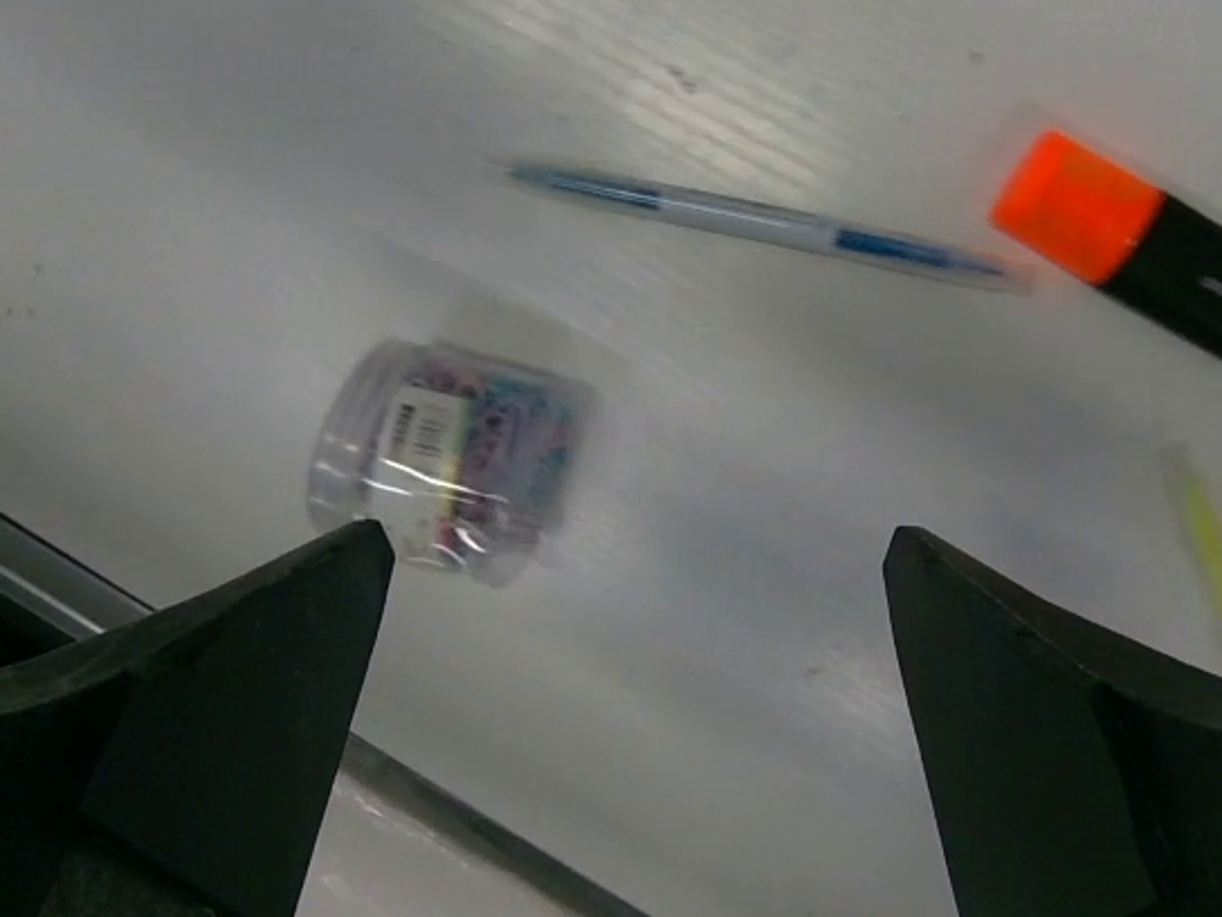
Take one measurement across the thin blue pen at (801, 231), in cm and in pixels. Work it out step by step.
Physical size ≈ 14.6 cm
Edges: (508, 169), (1018, 278)
Size in pixels = √((1018 − 508)² + (278 − 169)²) = 522 px
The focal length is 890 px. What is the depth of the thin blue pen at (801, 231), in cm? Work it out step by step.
Distance = focal length × physical size ÷ size in pixels = 890 × 14.6 ÷ 522 = 24.9 cm
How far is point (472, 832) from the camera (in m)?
0.31
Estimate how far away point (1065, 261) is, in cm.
22.4
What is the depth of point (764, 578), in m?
0.27
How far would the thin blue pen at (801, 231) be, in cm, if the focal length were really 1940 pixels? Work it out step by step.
Distance = focal length × physical size ÷ size in pixels = 1940 × 14.6 ÷ 522 = 54.3 cm
